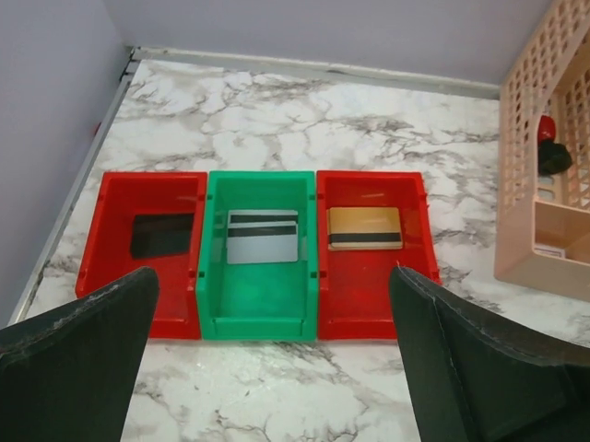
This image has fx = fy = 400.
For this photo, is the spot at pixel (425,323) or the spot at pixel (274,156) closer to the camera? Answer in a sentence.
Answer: It looks like the spot at pixel (425,323) is nearer.
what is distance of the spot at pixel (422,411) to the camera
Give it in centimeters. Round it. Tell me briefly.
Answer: 11 centimetres, roughly.
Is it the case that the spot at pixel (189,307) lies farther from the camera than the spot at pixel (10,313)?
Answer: No.
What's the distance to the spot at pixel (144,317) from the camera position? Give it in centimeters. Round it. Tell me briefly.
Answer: About 13 centimetres.
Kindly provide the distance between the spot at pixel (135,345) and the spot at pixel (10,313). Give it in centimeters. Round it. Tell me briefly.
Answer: Estimated: 48 centimetres.
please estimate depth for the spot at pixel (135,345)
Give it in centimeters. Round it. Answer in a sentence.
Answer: Its depth is about 13 centimetres.
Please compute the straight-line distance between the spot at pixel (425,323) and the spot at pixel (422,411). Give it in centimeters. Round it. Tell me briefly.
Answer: 3 centimetres or so.
